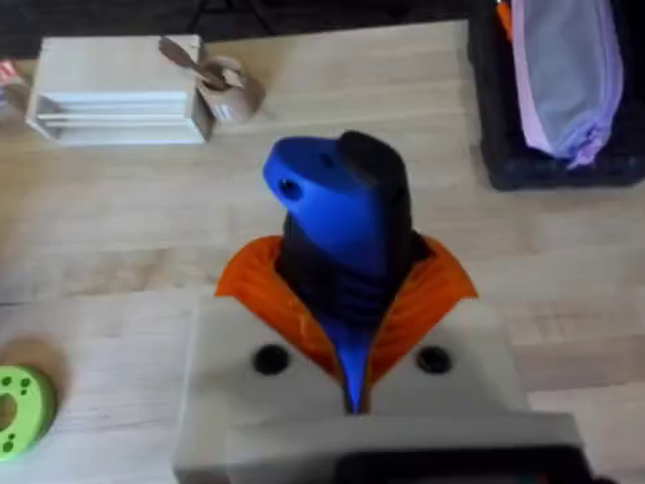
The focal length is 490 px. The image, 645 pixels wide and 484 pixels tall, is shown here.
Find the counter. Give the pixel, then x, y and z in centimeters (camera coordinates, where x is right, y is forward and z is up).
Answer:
(583, 338), at (28.6, 52.6, -10.5)

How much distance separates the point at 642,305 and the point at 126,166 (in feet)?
2.07

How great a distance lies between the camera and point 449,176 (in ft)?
1.99

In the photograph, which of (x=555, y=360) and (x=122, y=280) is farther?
(x=122, y=280)

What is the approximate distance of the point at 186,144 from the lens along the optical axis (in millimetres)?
622

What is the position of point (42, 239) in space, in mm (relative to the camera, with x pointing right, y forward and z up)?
(-324, 587, 2)

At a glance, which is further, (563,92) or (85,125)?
(85,125)

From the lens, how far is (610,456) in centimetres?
48.0

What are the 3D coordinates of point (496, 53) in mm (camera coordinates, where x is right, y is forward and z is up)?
(215, 596, 234)

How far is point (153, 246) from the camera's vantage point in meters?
0.58

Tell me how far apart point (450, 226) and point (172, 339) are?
0.34 m

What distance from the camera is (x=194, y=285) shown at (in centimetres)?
56.1

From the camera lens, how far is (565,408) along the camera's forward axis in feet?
1.64

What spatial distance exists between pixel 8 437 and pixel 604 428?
22.95 inches

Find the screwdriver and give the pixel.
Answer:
(344, 229)

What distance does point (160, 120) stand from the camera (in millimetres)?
588

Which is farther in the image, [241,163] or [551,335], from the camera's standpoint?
[241,163]

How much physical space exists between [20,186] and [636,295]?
0.73 m

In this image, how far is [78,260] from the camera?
0.58 metres
